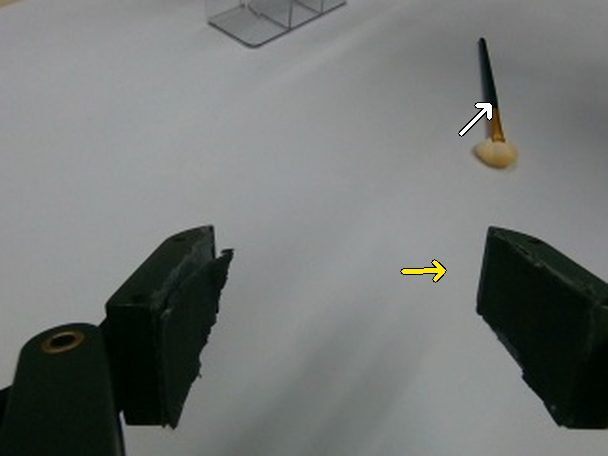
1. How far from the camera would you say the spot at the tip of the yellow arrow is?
22 centimeters
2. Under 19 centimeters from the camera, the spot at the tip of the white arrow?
No
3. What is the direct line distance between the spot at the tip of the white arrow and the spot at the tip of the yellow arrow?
16 centimeters
